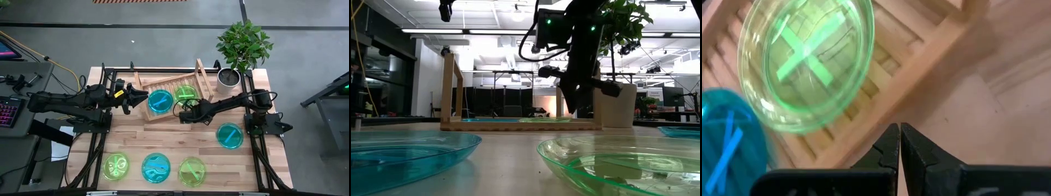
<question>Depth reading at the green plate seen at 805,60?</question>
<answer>Roughly 18.3 centimeters</answer>
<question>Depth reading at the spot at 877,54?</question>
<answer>Roughly 16.4 centimeters</answer>
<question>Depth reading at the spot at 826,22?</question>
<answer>Roughly 17.8 centimeters</answer>
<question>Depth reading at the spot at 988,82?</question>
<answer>Roughly 13.3 centimeters</answer>
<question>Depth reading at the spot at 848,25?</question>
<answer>Roughly 17.0 centimeters</answer>
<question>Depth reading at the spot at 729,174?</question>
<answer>Roughly 21.0 centimeters</answer>
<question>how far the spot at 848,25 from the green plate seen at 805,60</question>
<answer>Roughly 5.5 centimeters</answer>
